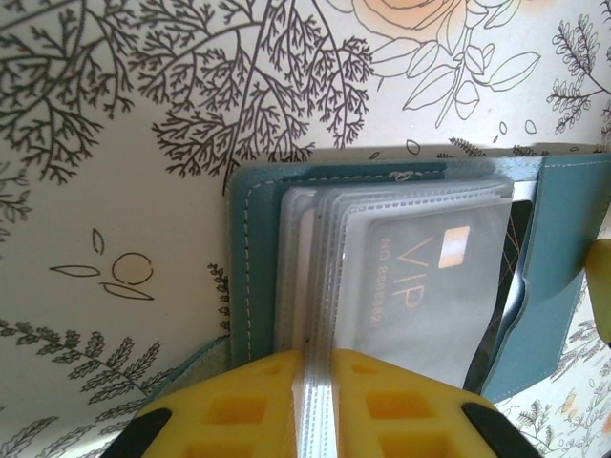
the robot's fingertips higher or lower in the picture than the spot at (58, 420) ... Higher
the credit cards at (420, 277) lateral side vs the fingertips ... Right
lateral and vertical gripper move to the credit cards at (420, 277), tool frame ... Right: 1.0 inches, up: 0.8 inches
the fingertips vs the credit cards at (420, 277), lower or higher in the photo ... Lower
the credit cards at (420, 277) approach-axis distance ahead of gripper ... 1 centimeter
